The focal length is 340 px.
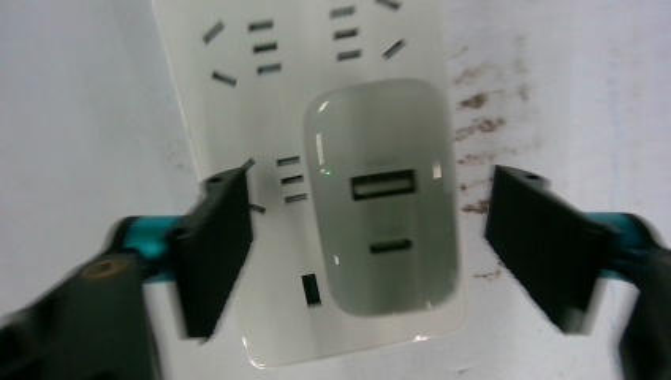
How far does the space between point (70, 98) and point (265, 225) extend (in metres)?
0.092

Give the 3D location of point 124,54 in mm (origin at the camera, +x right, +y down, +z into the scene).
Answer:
(-79, -52, 129)

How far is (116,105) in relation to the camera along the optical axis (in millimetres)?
132

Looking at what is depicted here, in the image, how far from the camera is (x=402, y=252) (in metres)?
0.116

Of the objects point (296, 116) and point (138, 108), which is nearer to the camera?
point (296, 116)

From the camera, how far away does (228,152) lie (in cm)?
11.1

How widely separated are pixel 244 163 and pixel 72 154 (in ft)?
0.257

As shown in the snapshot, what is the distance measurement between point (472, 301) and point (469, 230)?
0.035 meters

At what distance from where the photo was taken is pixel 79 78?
5.11 inches

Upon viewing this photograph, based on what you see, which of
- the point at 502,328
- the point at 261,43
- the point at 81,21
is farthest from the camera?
the point at 502,328

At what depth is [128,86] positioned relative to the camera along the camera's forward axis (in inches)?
5.17

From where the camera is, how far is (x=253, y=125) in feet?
0.362

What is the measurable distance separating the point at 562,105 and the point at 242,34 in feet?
0.428

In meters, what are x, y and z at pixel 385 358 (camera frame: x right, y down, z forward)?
(0.024, 0.080, 0.163)

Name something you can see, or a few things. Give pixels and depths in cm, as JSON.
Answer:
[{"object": "charger", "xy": [380, 197], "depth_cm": 11.1}]

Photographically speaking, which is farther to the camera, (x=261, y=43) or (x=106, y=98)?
(x=106, y=98)

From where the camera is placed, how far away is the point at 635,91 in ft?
0.473

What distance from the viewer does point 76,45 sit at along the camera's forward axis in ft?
0.418
